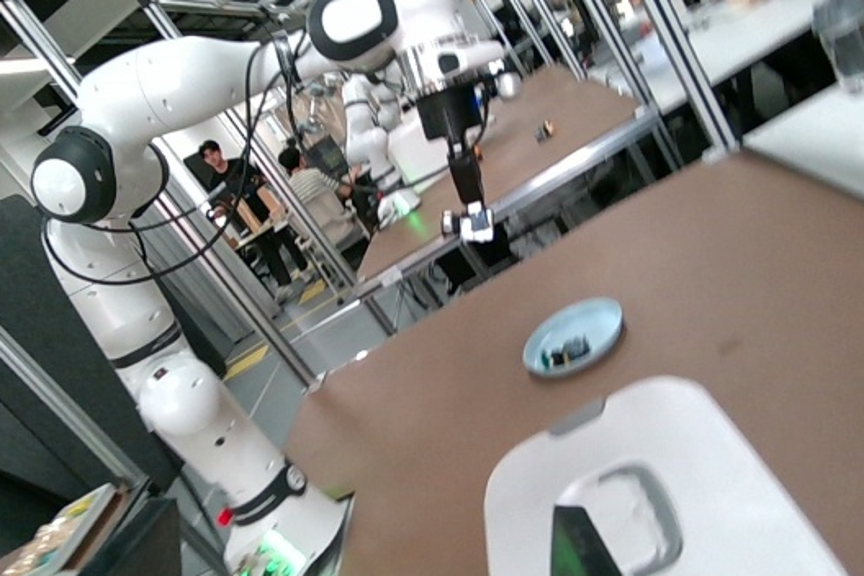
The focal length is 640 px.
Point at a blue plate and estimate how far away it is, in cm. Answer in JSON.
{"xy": [596, 318], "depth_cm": 107.2}
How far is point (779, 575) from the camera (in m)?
0.397
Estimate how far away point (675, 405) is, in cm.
58.3
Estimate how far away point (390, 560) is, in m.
0.882
